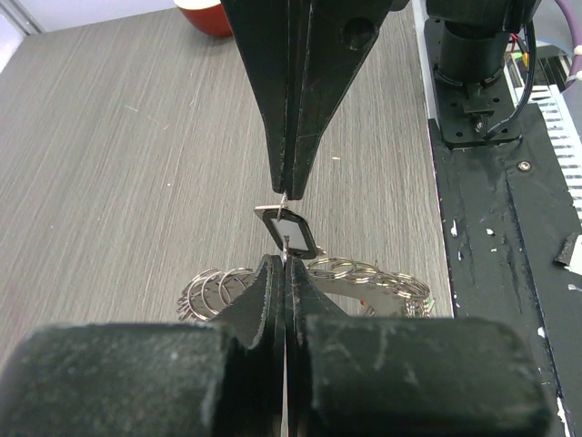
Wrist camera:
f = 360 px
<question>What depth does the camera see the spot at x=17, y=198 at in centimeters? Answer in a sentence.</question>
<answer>From the lens, the spot at x=17, y=198 is about 45.8 cm away.</answer>
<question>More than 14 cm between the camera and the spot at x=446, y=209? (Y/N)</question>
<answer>Y</answer>
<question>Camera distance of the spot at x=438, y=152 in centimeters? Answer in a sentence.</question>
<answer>In this image, the depth of the spot at x=438, y=152 is roughly 35.0 cm.</answer>
